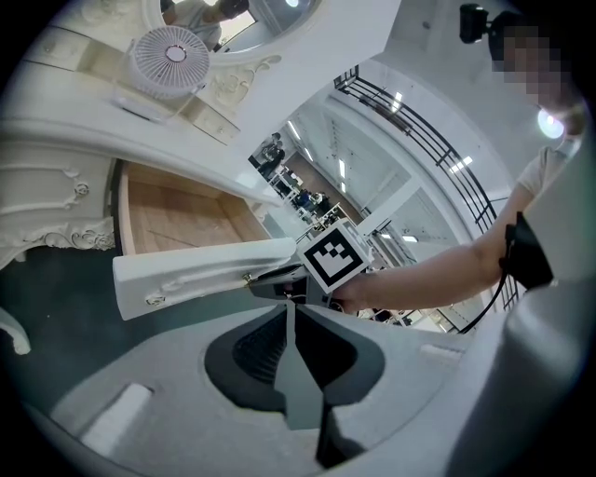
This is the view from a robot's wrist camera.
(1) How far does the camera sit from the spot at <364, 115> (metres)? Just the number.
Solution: 2.03
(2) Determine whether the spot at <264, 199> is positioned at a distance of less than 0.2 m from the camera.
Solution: no
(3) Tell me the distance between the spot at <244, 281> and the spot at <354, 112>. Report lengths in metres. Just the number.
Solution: 3.40
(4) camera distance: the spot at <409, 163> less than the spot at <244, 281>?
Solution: no
